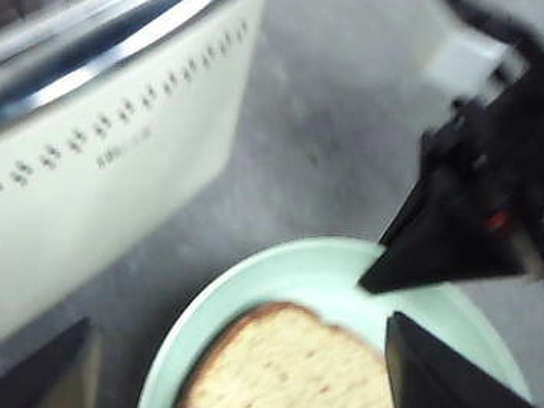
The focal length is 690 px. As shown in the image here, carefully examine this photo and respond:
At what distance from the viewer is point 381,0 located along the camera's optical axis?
24.93 inches

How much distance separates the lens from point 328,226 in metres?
0.474

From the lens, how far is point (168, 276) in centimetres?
42.8

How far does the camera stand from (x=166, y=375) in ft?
1.027

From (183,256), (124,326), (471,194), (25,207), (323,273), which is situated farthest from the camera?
(183,256)

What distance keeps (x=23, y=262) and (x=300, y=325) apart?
135 millimetres

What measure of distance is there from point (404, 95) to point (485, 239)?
25.5 centimetres

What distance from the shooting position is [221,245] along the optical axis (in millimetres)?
448

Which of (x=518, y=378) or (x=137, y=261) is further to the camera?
(x=137, y=261)

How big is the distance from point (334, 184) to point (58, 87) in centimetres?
26.9

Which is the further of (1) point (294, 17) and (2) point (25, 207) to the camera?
(1) point (294, 17)

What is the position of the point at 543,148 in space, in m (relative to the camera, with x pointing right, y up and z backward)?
(0.119, 0.025, -0.310)

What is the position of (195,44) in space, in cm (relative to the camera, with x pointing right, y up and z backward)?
(-3.5, 7.3, -31.4)

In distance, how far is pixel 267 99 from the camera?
53.1 cm

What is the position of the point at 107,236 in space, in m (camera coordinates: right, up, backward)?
(-0.090, -0.018, -0.376)

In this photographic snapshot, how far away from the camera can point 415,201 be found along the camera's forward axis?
370 mm

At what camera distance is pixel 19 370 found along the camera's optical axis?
0.100 meters

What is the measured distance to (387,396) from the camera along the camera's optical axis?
33.7 centimetres

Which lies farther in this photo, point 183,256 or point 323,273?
point 183,256

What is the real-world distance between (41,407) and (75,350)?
1.2cm

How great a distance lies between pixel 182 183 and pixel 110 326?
9.3cm

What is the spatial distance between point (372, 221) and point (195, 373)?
0.207m

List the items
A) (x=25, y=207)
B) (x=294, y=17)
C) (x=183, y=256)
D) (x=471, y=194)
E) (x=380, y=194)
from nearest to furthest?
(x=25, y=207)
(x=471, y=194)
(x=183, y=256)
(x=380, y=194)
(x=294, y=17)
